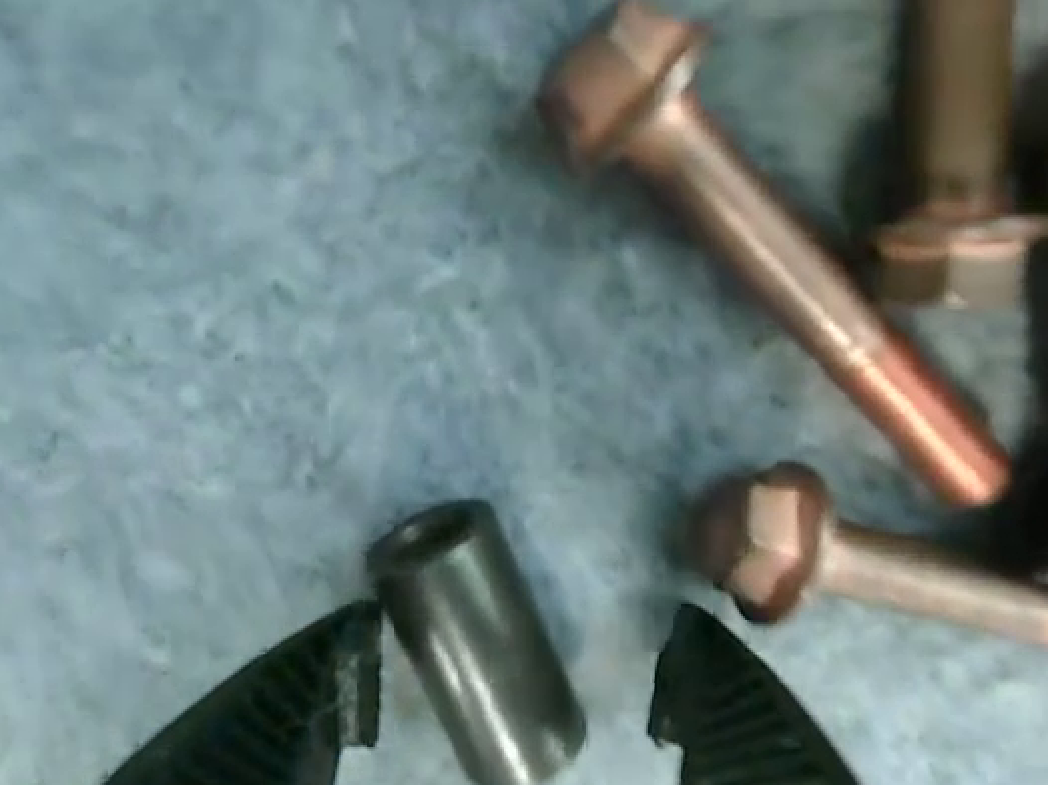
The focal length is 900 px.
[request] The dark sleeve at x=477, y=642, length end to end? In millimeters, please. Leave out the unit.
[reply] 37
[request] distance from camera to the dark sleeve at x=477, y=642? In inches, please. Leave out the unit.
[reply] 4.2
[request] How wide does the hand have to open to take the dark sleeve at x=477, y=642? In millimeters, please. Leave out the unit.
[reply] 17
